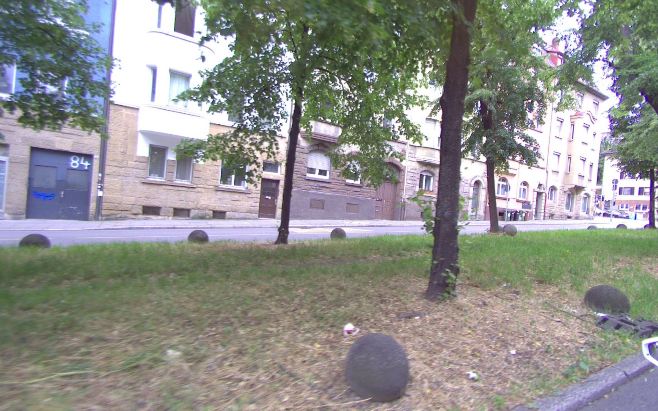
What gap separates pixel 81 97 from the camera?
6.03 metres

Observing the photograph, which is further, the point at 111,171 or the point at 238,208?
the point at 238,208

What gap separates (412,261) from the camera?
595 centimetres

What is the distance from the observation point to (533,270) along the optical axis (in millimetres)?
5903

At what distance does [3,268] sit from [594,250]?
1164 centimetres

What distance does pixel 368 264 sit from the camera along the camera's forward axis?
586 cm

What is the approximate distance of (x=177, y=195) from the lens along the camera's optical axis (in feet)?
53.6

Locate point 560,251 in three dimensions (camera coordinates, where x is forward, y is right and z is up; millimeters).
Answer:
(8159, 5537, -1009)

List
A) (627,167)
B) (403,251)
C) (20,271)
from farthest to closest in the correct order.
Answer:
(627,167) → (403,251) → (20,271)

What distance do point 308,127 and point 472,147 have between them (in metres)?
6.15

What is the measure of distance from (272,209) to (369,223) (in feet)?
18.1

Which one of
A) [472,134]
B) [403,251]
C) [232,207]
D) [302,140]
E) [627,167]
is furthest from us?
[627,167]

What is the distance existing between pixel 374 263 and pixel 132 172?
1379 cm

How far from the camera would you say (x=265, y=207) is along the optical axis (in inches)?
743

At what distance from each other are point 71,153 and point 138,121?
3004 millimetres

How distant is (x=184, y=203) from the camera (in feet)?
54.1

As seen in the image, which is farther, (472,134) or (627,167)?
(627,167)

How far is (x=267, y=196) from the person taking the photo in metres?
18.9

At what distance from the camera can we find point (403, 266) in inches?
227

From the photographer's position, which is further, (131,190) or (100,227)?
(131,190)

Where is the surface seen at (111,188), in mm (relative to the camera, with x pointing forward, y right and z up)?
(14981, -9775, 850)

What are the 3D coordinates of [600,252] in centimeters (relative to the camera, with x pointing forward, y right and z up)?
(827, 659, -106)

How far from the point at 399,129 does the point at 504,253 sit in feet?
12.1
